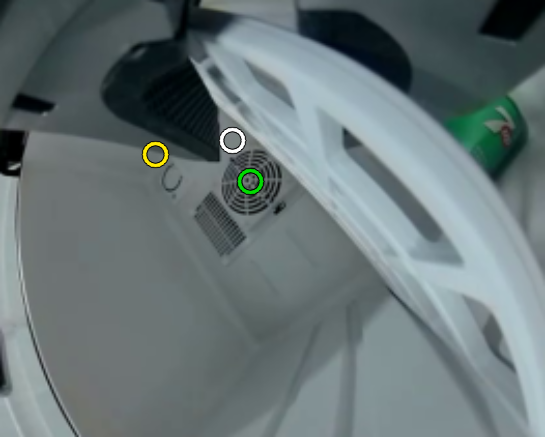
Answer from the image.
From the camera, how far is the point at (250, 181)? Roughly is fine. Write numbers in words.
twenty-four centimetres
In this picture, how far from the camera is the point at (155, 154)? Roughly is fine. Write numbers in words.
thirty centimetres
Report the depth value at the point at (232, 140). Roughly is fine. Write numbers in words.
twenty-six centimetres
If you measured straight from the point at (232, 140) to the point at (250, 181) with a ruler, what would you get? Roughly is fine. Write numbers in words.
eight centimetres
